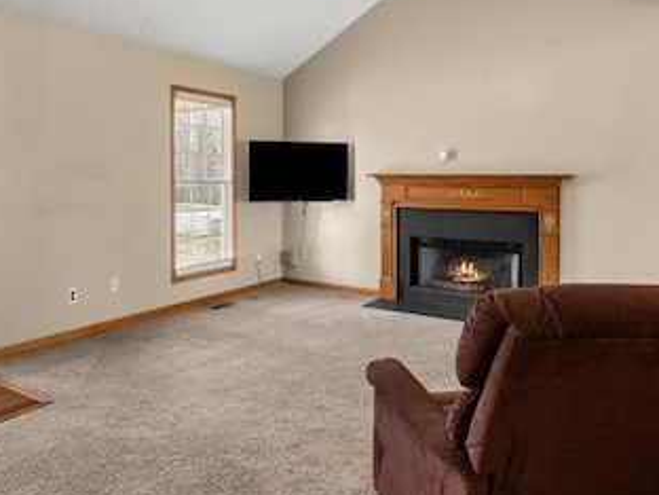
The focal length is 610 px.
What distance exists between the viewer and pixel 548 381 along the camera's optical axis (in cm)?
168

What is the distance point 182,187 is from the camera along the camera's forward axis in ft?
19.8

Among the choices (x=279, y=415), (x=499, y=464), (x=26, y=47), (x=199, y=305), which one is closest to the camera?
(x=499, y=464)

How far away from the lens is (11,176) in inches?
166

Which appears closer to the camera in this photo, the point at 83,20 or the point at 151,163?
the point at 83,20

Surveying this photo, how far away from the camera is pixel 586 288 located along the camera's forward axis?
5.54 ft

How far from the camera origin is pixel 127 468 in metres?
2.83

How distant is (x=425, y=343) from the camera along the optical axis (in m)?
5.15

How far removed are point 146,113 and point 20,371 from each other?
8.16 ft

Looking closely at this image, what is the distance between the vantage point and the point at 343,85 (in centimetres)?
679

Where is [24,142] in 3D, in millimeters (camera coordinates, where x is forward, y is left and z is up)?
(4278, 2289, 780)

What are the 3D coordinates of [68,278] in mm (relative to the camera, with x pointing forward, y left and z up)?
(4778, 2120, -244)

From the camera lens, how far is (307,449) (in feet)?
10.3

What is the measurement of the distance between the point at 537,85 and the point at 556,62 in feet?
0.84

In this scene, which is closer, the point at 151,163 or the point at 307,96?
the point at 151,163

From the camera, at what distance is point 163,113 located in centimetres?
555

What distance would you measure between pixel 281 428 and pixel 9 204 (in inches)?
102

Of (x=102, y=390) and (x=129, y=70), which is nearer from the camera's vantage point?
(x=102, y=390)

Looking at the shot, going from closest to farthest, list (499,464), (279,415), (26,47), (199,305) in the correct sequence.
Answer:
(499,464)
(279,415)
(26,47)
(199,305)

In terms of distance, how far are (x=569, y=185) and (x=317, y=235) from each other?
2731 millimetres

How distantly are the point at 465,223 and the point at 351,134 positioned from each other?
1.59m

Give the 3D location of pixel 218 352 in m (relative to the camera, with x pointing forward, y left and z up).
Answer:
(4.67, 0.86, -0.78)

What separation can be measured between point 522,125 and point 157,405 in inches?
165
